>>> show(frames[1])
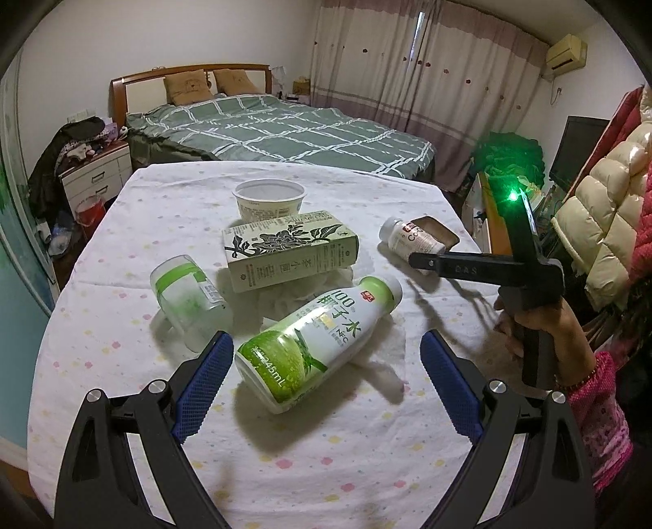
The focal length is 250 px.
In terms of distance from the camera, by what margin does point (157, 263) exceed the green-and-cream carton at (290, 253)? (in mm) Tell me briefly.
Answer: The gap is 35 mm.
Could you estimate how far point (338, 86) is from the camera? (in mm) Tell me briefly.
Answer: Approximately 2651 mm.
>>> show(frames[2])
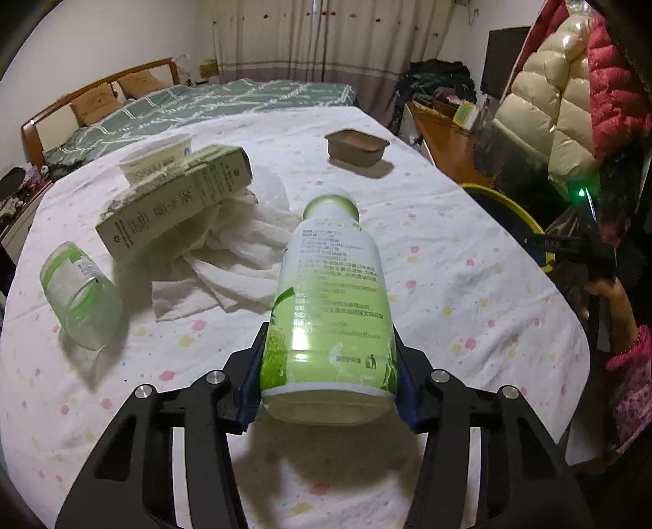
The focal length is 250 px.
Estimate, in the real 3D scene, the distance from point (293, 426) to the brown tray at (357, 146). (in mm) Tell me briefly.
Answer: About 280 mm, straight-line.
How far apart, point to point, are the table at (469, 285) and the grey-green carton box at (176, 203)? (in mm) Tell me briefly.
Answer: Looks like 226 mm.
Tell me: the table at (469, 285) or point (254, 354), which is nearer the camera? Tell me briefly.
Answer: Pretty sure it's point (254, 354).
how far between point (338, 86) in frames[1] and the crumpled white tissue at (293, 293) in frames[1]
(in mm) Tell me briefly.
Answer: Roughly 3419 mm.
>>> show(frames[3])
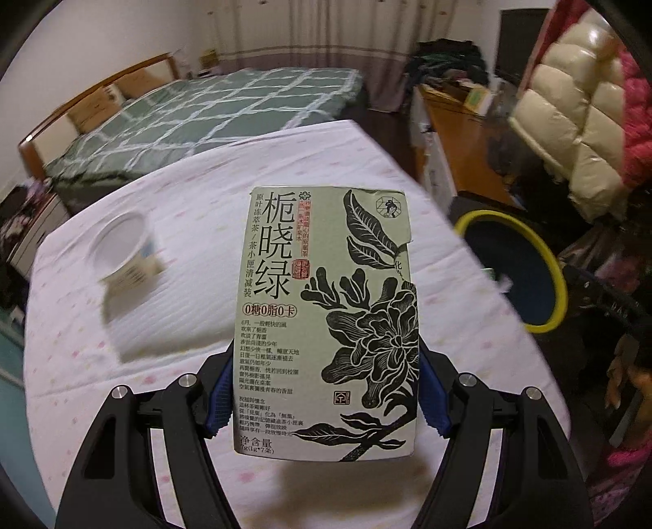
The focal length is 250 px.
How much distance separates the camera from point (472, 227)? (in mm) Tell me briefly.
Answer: I'd estimate 361 mm.
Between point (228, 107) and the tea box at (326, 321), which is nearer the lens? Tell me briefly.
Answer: The tea box at (326, 321) is in front.
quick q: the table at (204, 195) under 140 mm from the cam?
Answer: Nope.
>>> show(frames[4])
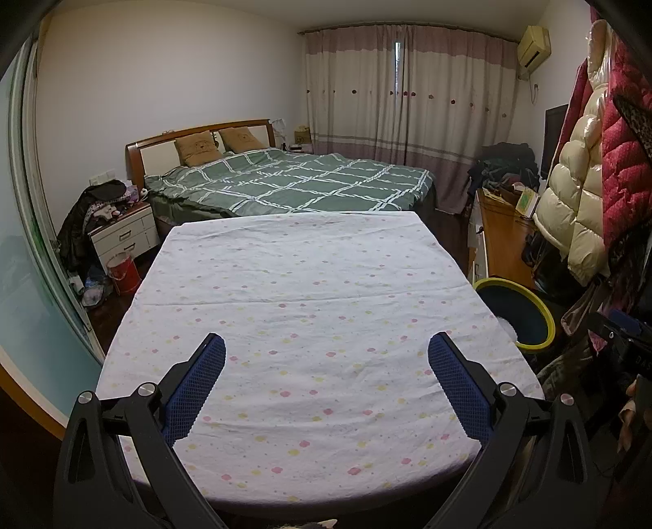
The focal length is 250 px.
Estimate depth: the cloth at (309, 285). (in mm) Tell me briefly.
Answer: Its depth is about 412 mm.
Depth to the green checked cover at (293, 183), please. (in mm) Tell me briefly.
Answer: 1628 mm or so.
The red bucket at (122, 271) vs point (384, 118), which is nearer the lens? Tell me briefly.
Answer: The red bucket at (122, 271) is nearer.
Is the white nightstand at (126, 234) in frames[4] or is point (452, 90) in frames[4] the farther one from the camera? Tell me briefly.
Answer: The farther one is point (452, 90) in frames[4].
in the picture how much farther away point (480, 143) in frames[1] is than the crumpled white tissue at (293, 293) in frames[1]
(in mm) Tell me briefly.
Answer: I'd say 1989 mm.
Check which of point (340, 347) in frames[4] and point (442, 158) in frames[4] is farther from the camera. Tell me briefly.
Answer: Point (442, 158) in frames[4], it's more distant.
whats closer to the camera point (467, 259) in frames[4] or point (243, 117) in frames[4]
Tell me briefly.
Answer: Point (467, 259) in frames[4] is closer to the camera.
